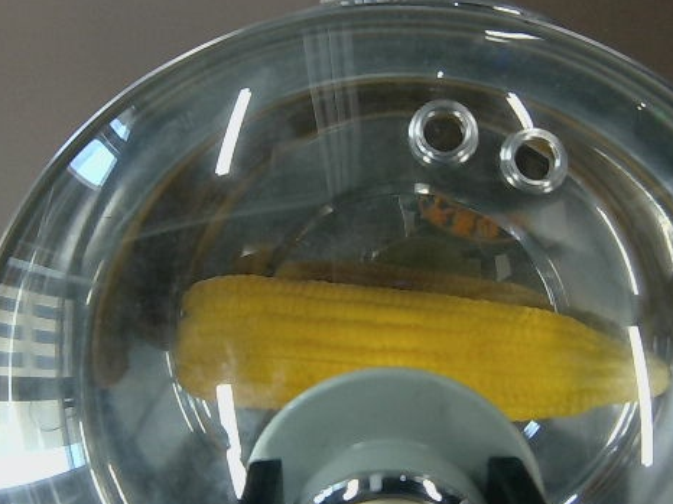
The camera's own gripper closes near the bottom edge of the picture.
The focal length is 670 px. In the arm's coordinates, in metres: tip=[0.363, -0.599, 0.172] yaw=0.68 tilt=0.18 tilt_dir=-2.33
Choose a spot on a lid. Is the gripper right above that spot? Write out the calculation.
Lid: at (114, 353)
Spot straight below the gripper: (384, 494)
Offset right in the image ≈ -0.098 m
Offset up in the image ≈ 0.017 m
Image right, in the arm's axes = (cos(yaw), sin(yaw)) = (cos(0.68), sin(0.68)) = (0.778, 0.629)
Image up, in the arm's axes = (-sin(yaw), cos(yaw)) = (-0.629, 0.778)
Move = offset right × image right + offset up × image up = -0.098 × (0.778, 0.629) + 0.017 × (-0.629, 0.778) = (-0.087, -0.048) m
Target = tip + move = (0.363, -0.599) + (-0.087, -0.048) = (0.276, -0.647) m
Distance to move = √((-0.087)² + (-0.048)²) = 0.099 m
Lined up (within 0.02 m)? 0.099 ≥ 0.02, so no
